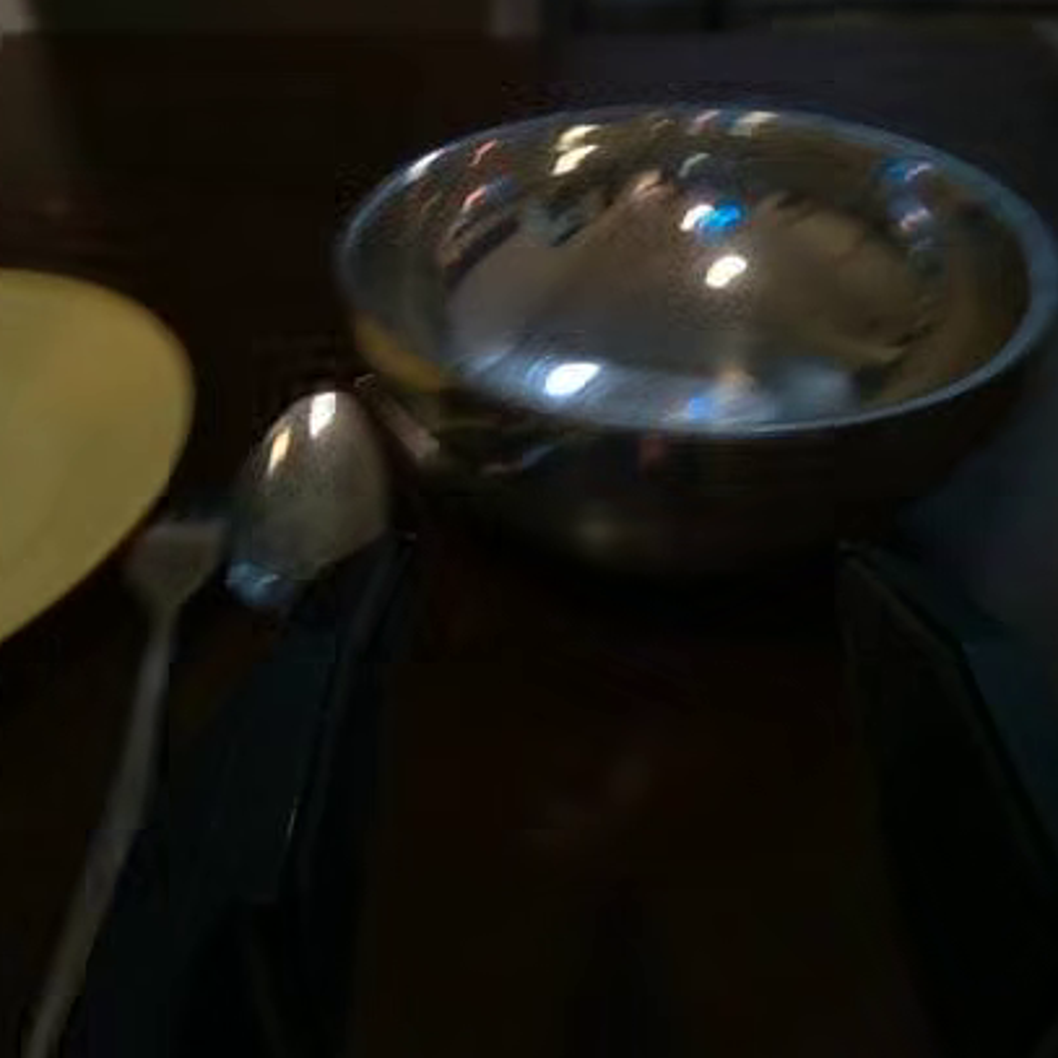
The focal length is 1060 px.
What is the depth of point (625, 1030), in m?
0.16
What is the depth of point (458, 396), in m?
0.20
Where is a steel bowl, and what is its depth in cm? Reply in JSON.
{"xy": [700, 313], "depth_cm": 28.2}
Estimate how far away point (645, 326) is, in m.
0.28
